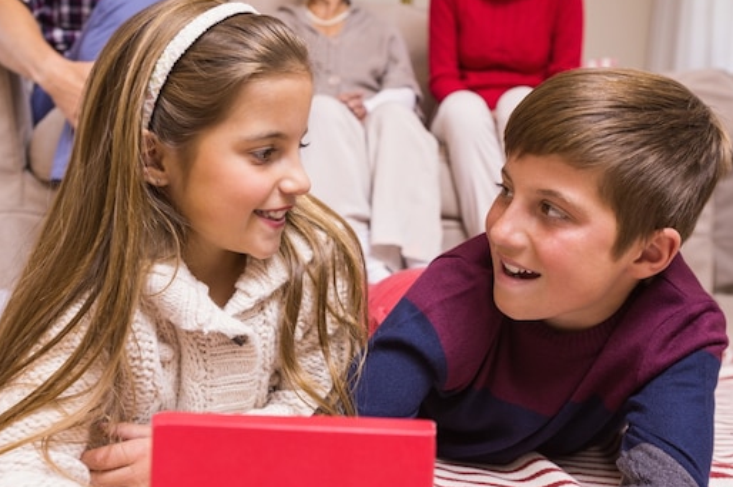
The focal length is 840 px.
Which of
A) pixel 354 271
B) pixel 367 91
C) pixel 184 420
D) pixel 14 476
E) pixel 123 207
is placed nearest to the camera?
pixel 184 420

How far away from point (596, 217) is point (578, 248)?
0.03 m

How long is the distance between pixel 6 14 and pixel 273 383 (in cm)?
100

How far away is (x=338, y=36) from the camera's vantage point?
2.17 meters

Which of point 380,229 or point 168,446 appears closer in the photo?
point 168,446

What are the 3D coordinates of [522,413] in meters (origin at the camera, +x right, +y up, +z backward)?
(0.16, -0.18, -0.87)

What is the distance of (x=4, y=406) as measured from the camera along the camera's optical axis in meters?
0.70

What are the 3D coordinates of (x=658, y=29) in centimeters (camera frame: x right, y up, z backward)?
(134, 99, -386)

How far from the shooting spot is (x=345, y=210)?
166cm

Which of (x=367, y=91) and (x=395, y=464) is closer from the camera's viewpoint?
(x=395, y=464)

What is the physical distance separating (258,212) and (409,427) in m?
0.33

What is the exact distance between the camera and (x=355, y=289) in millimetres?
910

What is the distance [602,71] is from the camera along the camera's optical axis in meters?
0.80

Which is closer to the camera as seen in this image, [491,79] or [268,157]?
[268,157]

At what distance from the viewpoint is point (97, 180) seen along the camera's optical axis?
2.54 ft

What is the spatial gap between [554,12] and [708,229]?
26.9 inches

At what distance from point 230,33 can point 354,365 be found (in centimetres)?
36

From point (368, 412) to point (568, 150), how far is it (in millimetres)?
313

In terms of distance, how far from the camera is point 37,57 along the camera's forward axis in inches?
58.1

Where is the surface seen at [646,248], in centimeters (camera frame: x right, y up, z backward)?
(27, 0, -80)

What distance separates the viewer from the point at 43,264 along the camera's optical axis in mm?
768

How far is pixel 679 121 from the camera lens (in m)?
0.79

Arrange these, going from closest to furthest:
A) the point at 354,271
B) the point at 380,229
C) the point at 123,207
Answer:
the point at 123,207 → the point at 354,271 → the point at 380,229
